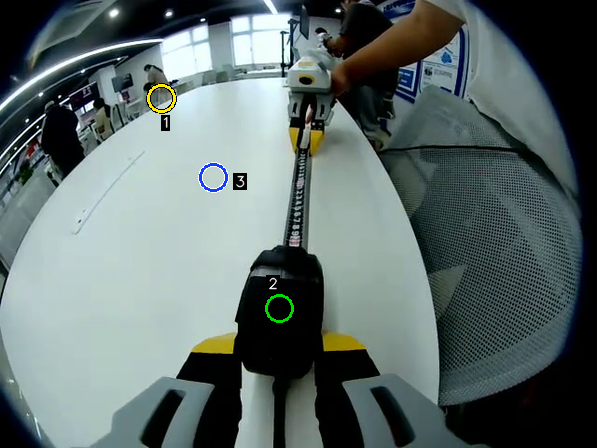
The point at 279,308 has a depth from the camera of 0.09 m.
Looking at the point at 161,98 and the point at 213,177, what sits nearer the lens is the point at 213,177.
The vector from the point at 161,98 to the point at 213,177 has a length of 4.25 m.
